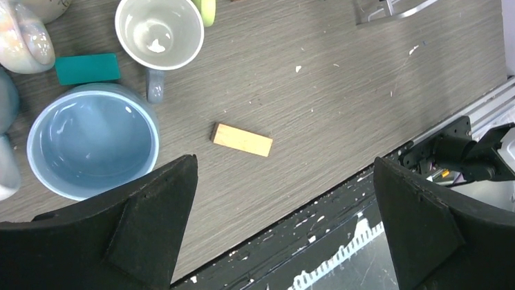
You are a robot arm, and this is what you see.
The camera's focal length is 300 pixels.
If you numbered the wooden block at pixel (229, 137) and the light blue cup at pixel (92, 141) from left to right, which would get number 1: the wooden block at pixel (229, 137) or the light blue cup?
the light blue cup
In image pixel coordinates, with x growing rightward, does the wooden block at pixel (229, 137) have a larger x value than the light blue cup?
yes
